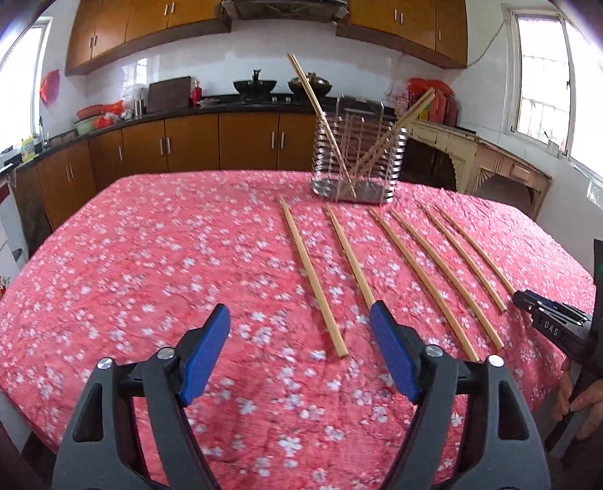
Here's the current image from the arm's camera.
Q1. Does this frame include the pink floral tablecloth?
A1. yes

